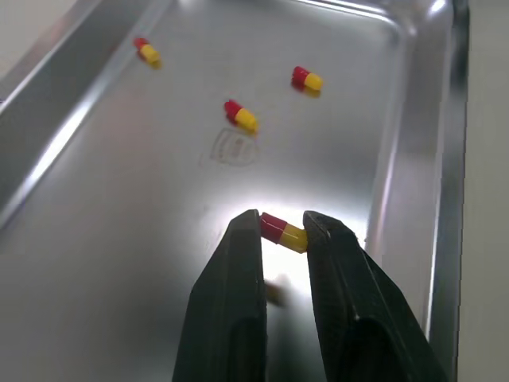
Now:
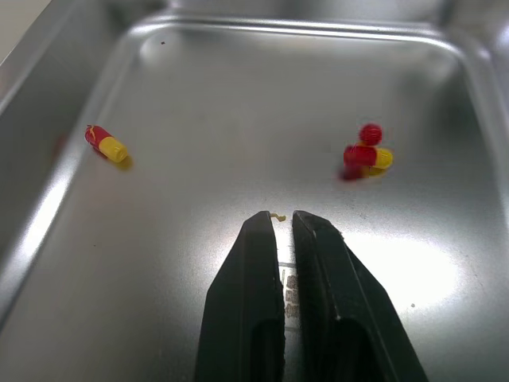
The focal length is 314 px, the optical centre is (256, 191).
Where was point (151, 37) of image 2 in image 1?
out of view
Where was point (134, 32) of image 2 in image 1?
out of view
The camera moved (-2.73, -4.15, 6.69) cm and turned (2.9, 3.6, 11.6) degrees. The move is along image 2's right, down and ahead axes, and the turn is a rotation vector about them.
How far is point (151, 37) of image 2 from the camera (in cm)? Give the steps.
Match in image 1: out of view, so can't triangulate
Depth ≈ 15.3 cm
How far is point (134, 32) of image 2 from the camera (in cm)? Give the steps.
Match in image 1: out of view, so can't triangulate
Depth ≈ 15.3 cm
